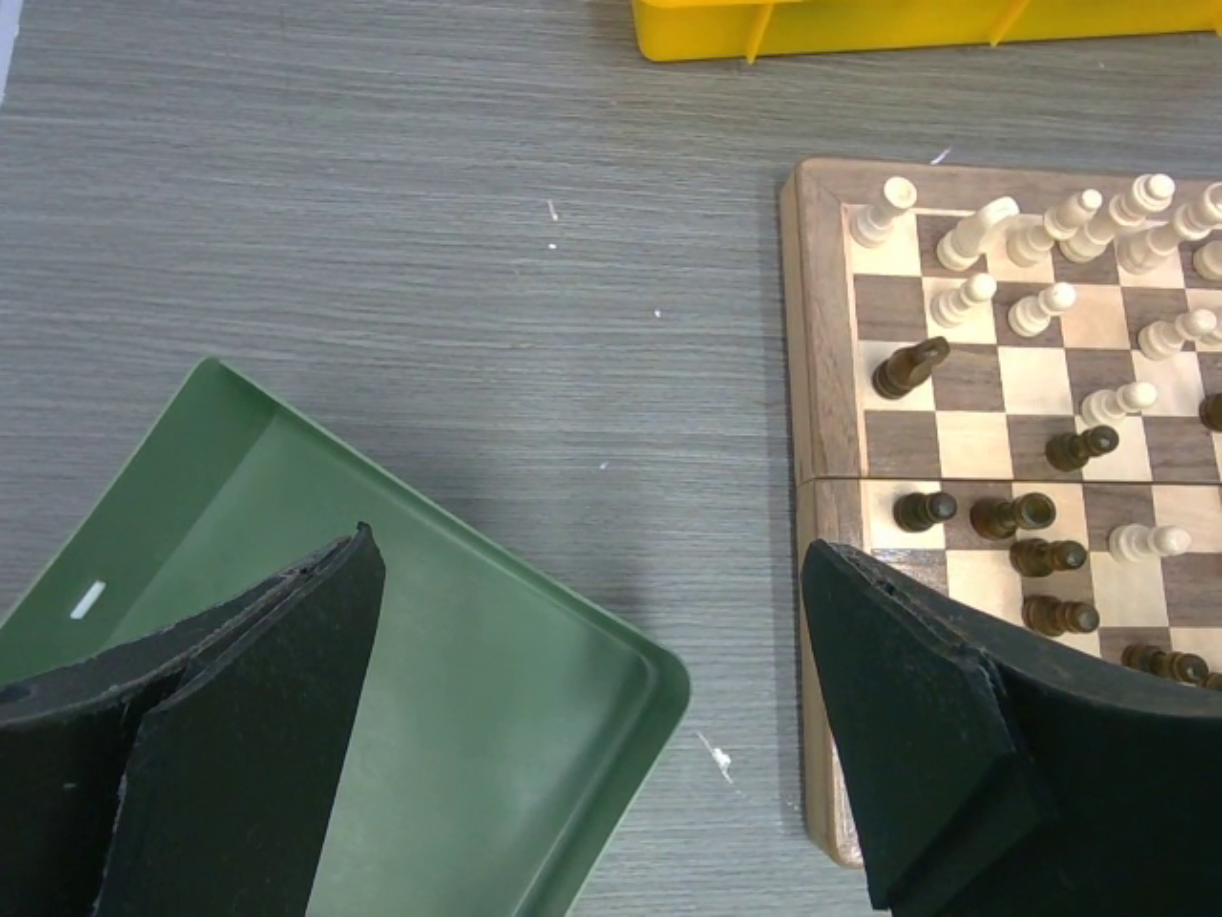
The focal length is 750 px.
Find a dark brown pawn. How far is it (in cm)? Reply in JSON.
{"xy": [999, 516], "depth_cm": 28.2}
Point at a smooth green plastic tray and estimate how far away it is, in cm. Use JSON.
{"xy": [520, 715], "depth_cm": 29.1}
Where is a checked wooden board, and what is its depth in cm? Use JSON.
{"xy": [969, 434], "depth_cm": 30.4}
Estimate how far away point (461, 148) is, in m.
0.34
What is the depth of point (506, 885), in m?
0.28
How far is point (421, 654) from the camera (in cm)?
29.3
